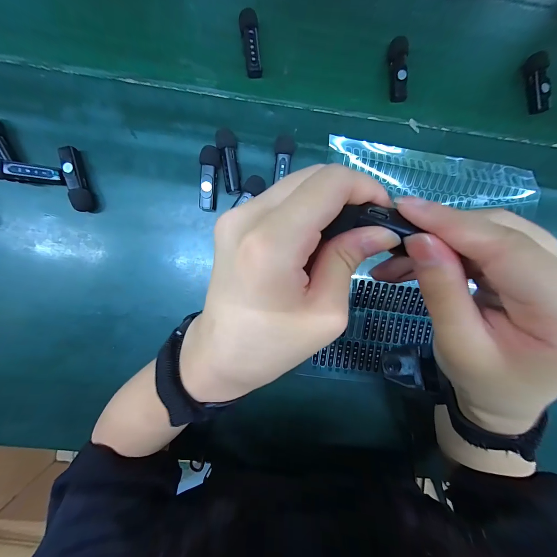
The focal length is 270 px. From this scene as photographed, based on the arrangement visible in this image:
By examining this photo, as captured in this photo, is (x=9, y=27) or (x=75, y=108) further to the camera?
(x=9, y=27)

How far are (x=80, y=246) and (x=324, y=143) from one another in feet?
0.944

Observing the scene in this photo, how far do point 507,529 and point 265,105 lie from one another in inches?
17.01

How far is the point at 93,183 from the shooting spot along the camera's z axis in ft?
0.917

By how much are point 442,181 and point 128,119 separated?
342 mm

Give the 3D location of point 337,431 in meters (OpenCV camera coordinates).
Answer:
(0.069, 0.180, 0.313)

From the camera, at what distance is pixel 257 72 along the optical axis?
11.29 inches

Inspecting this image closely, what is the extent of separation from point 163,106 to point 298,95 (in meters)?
0.151

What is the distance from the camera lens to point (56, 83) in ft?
0.887

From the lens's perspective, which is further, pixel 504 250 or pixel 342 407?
pixel 342 407

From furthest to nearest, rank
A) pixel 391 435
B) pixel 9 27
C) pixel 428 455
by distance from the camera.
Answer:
pixel 9 27
pixel 391 435
pixel 428 455

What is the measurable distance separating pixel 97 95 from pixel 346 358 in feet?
1.278

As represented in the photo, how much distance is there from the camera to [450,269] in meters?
0.100

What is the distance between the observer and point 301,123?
11.56 inches

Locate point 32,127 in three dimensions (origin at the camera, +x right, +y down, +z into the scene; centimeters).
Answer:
(-25.9, -15.9, 28.0)

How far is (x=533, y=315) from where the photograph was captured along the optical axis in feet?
0.290

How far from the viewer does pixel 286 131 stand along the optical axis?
290mm

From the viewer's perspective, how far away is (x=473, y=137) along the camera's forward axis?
0.309m

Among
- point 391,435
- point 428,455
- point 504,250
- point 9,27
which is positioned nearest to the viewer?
point 504,250

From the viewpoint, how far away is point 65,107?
274 mm

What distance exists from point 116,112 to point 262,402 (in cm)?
36.4

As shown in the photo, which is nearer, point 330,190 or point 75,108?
point 330,190

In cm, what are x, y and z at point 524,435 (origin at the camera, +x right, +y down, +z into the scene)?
(14.4, 9.2, 15.5)
